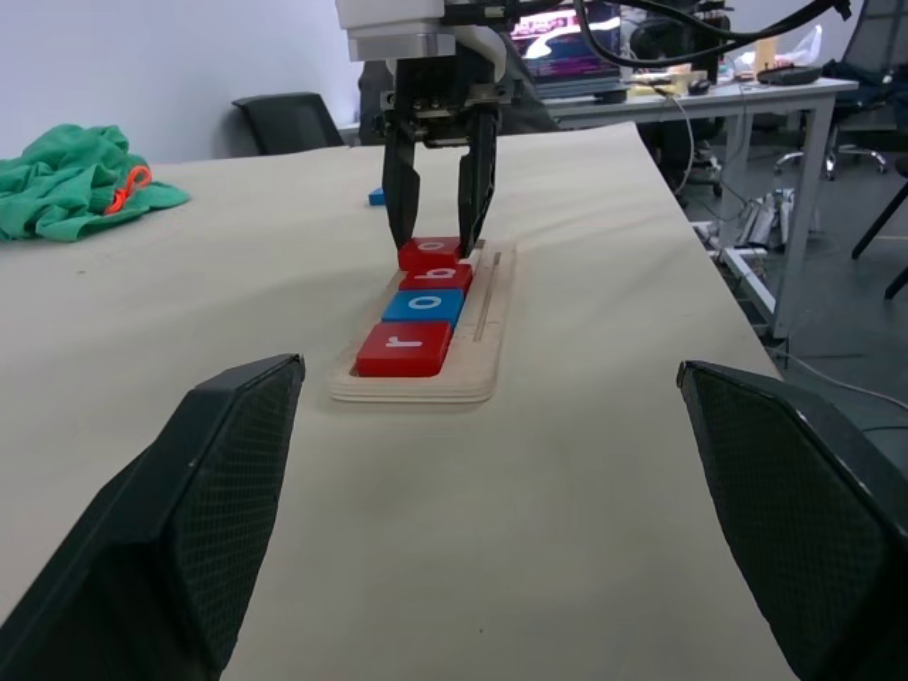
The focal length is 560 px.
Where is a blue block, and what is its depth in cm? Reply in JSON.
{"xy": [412, 305], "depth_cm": 23.8}
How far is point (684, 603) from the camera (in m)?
0.107
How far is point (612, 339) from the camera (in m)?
0.220
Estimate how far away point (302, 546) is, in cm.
13.3
